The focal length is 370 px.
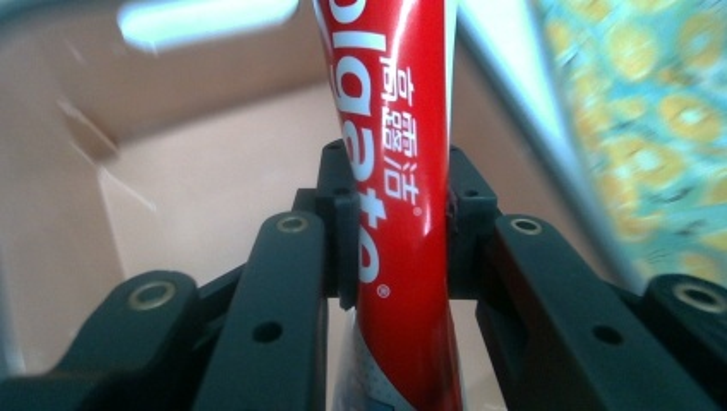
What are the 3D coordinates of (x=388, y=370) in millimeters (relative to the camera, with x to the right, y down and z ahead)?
(6, 38, 85)

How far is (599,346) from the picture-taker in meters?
0.051

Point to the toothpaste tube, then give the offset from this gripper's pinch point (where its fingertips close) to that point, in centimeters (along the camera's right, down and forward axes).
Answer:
(391,154), offset (0.1, -0.7, -2.6)

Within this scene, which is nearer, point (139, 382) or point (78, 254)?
point (139, 382)

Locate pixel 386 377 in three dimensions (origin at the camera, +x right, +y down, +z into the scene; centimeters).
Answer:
(0.5, 3.9, 8.5)

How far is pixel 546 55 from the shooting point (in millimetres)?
276

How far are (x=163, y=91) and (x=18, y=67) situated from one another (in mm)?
57

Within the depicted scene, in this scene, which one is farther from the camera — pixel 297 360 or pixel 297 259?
pixel 297 259

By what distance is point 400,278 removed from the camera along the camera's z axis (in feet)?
0.272

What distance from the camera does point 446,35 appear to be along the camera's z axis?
0.084 metres

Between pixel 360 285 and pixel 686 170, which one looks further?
pixel 686 170

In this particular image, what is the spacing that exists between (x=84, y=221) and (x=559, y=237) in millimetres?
203

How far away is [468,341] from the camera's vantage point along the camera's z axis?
20.1cm

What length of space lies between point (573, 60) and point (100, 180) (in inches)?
12.86

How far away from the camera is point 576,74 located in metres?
0.277

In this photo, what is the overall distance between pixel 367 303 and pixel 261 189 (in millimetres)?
145

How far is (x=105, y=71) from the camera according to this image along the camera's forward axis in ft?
0.572

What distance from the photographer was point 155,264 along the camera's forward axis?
18.9cm
